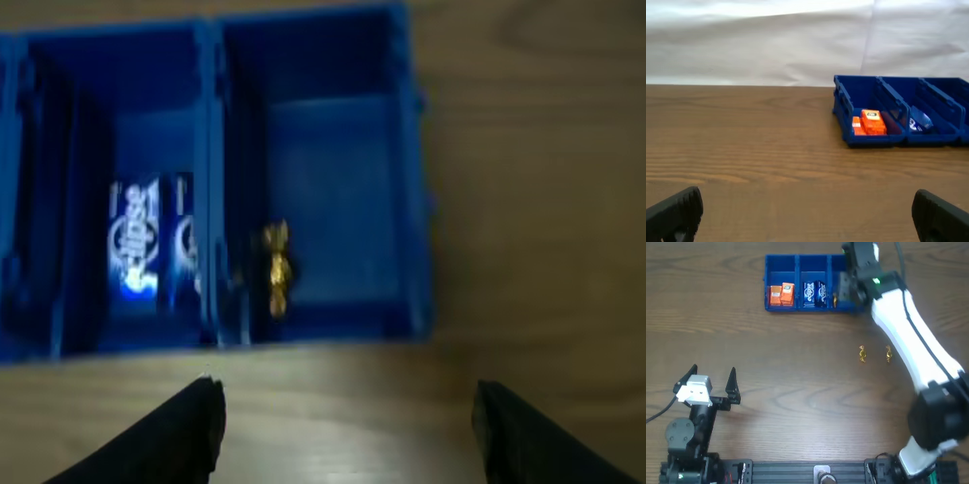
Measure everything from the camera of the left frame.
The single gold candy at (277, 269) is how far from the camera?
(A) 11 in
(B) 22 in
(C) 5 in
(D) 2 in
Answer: A
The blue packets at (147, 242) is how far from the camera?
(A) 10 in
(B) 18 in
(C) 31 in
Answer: A
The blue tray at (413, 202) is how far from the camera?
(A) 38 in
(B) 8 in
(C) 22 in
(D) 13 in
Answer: B
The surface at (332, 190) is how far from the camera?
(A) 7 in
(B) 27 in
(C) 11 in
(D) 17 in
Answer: C
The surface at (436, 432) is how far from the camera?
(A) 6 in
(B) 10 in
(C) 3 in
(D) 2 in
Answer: B
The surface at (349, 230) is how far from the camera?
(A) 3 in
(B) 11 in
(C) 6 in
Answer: B
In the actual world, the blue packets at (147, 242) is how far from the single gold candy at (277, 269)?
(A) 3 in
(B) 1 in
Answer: A
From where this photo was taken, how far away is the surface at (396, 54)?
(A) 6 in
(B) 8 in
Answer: B
